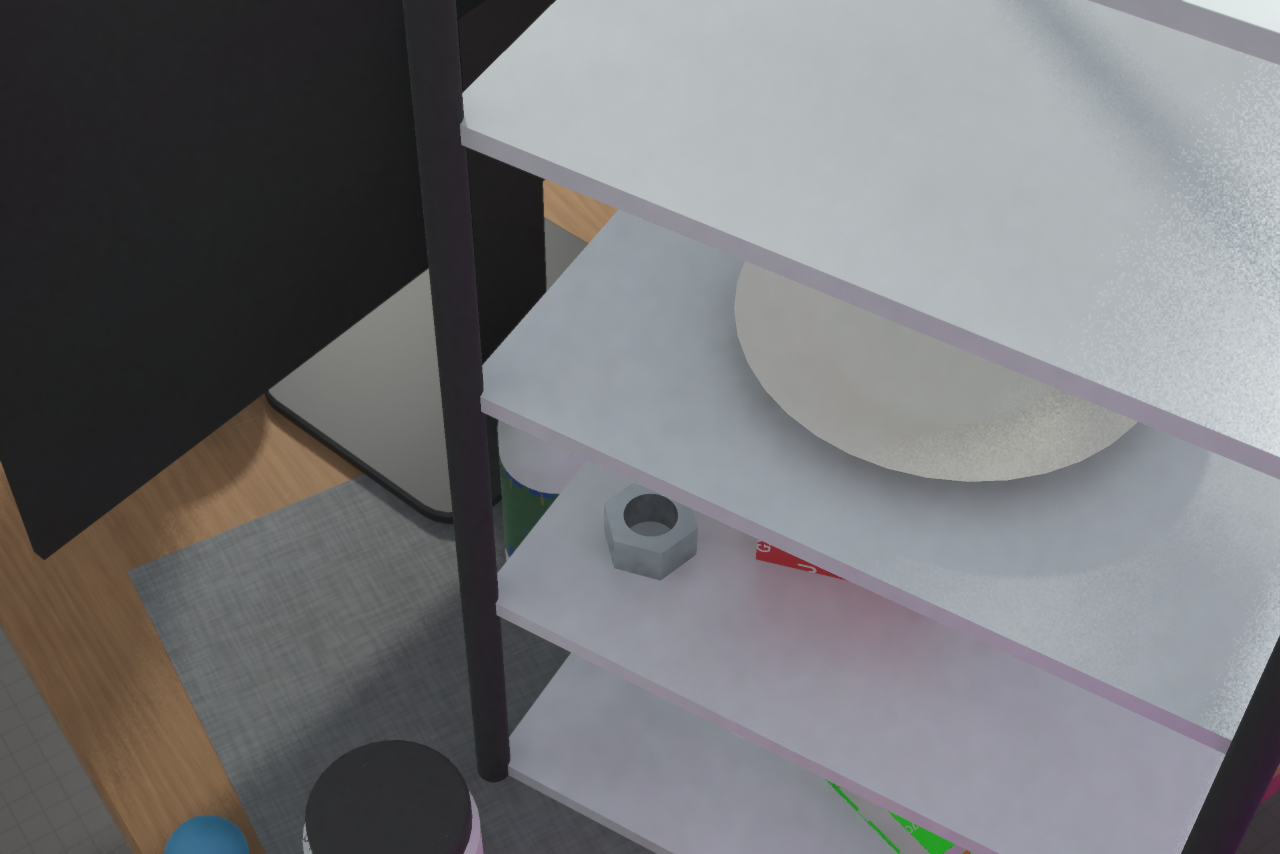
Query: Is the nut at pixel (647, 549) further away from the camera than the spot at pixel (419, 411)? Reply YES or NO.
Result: NO
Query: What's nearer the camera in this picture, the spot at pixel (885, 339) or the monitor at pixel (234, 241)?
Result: spot at pixel (885, 339)
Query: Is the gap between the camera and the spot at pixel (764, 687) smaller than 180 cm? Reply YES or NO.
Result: YES
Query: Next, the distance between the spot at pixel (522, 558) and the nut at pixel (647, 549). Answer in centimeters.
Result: 6.1
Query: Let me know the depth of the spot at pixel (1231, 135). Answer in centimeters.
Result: 66.2
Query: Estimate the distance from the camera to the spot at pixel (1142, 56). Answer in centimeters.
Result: 68.9
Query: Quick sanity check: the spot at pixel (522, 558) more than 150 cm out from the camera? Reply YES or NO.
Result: NO
